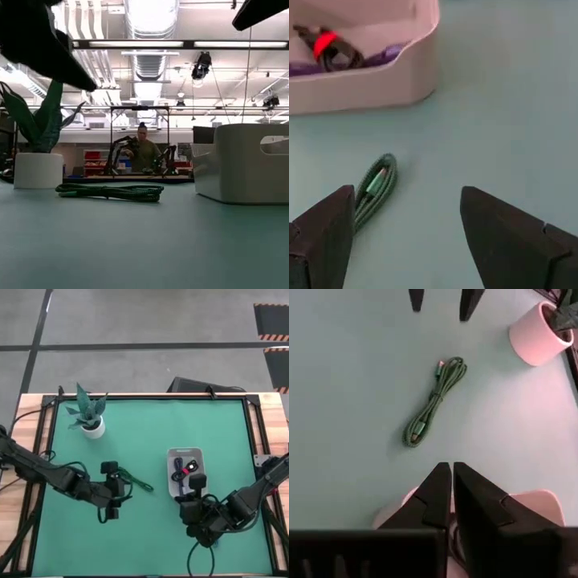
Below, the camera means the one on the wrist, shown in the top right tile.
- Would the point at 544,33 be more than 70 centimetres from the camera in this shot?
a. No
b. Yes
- a
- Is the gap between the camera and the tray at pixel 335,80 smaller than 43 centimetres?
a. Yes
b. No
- a
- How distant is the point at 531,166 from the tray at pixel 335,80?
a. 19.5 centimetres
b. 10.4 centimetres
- a
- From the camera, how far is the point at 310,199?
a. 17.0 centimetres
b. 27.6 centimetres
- b
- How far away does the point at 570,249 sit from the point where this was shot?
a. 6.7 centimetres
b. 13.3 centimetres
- a
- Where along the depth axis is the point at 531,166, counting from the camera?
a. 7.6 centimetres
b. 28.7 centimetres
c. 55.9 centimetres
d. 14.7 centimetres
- b
